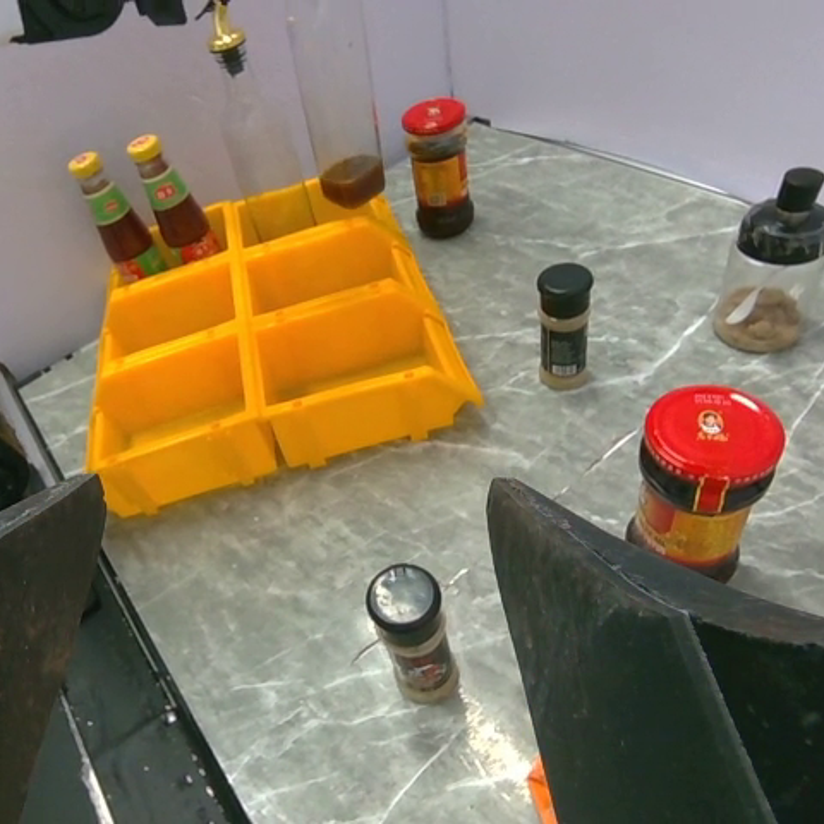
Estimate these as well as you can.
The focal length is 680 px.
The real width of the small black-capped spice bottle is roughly 37 millimeters.
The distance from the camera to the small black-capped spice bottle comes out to 357 millimeters.
